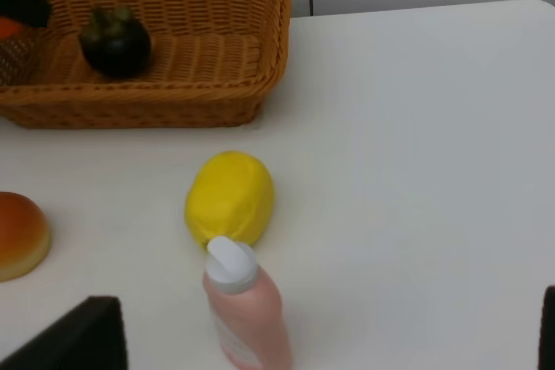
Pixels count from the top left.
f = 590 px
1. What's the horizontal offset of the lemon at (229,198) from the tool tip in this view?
I'd say 5.6 cm left.
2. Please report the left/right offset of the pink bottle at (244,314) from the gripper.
3.7 cm left, roughly.
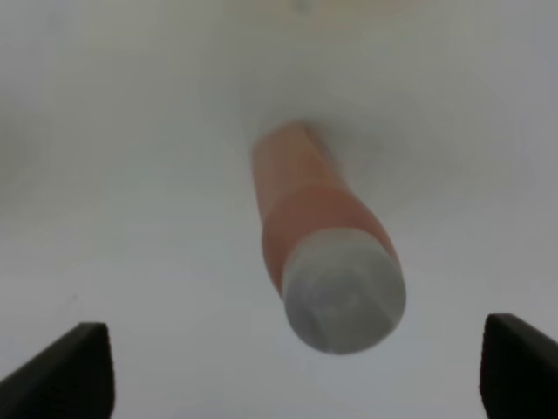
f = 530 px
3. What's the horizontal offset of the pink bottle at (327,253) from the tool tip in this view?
I'd say 1.0 cm right.
